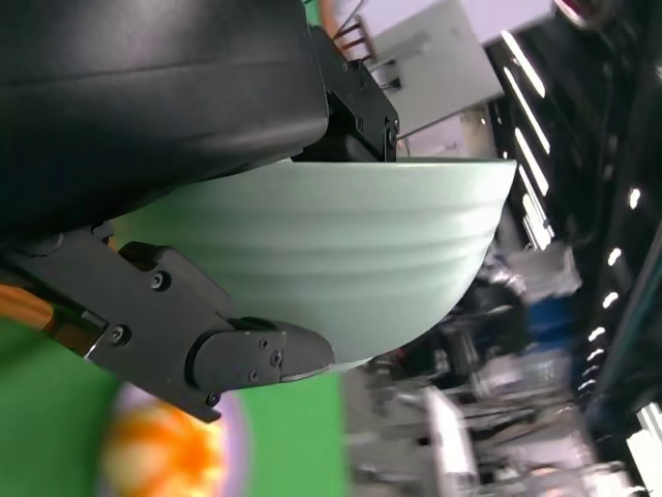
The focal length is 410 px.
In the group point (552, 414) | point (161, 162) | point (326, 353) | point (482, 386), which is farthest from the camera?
point (552, 414)

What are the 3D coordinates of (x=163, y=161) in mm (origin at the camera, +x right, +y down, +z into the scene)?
(-31, -15, 71)

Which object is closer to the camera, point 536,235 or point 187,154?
point 187,154

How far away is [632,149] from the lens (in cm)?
417.7

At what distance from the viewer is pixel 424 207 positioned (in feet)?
0.42

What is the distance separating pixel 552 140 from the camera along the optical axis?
198.06 inches

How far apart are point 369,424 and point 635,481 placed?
3.31m

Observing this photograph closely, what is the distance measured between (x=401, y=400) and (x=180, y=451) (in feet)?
11.95

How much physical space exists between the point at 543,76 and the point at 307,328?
18.679 feet

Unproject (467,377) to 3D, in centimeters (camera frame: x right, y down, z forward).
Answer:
(123.7, 122.7, 388.4)

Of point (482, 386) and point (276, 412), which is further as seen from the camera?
point (482, 386)

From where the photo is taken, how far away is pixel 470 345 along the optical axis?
12.117 ft

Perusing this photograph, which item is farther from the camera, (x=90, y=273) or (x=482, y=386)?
(x=482, y=386)

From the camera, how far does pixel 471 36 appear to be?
131.4 cm

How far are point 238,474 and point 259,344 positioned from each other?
443 millimetres

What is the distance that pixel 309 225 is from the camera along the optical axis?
0.401 ft

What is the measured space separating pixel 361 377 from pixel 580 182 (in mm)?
3795

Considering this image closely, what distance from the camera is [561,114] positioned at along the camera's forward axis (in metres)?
4.80

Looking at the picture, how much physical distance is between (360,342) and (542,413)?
561.9 centimetres

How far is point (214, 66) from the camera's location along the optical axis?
0.07 m

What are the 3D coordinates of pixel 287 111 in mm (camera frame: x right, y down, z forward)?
(-11, -30, 90)

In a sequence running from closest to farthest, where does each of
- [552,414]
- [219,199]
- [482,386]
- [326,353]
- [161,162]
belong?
[161,162] < [219,199] < [326,353] < [482,386] < [552,414]

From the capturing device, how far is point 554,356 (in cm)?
503.1
